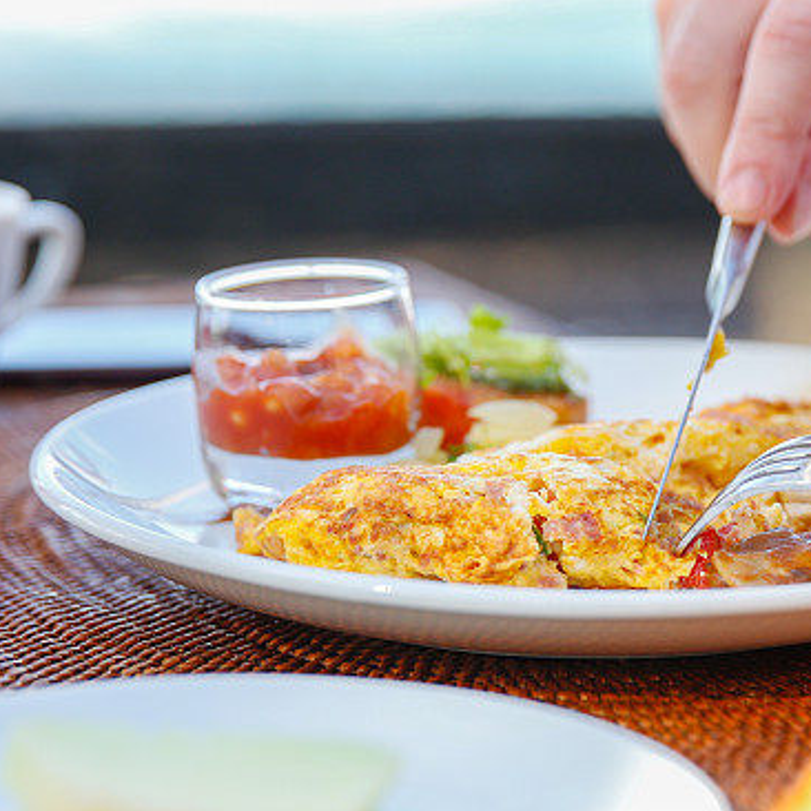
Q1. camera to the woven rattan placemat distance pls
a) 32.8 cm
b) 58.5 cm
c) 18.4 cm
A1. b) 58.5 cm

